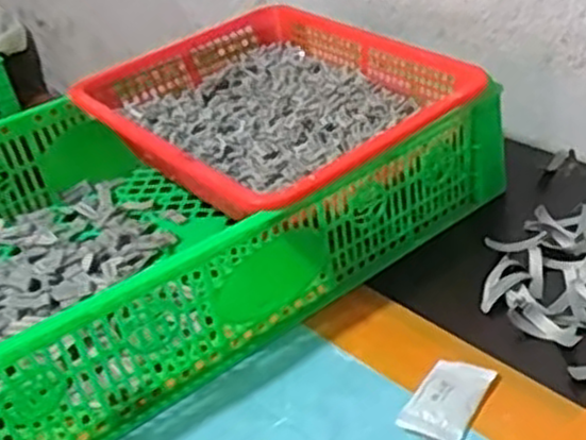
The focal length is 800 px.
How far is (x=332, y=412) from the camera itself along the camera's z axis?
49.8 centimetres

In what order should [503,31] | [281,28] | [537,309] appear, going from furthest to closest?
[281,28] > [503,31] > [537,309]

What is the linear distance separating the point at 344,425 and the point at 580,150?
367 millimetres

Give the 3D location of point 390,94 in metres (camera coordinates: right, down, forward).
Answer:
(0.084, -0.108, 0.684)

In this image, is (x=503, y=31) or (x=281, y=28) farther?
(x=281, y=28)

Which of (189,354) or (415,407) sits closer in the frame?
(415,407)

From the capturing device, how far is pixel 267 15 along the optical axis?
80.0cm

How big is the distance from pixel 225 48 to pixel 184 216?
0.18 m

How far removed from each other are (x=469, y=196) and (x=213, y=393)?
267 mm

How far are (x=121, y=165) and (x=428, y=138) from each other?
29.3 centimetres

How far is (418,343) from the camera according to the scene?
542 millimetres

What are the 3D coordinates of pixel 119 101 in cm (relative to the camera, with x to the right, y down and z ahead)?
(-14.5, -10.2, 72.9)

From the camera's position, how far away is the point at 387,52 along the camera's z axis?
2.289ft

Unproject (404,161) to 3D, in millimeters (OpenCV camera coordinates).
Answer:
(84, -44, 595)

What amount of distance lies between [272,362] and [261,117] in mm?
259

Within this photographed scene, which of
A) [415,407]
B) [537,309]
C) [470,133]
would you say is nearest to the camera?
[415,407]

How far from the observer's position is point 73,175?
28.91 inches

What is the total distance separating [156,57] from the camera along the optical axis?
75.5 centimetres

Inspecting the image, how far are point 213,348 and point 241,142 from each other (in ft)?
0.72

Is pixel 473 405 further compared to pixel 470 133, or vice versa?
pixel 470 133

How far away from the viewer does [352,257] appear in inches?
23.50

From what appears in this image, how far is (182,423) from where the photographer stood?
51.6 cm

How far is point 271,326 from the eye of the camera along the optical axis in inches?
22.64
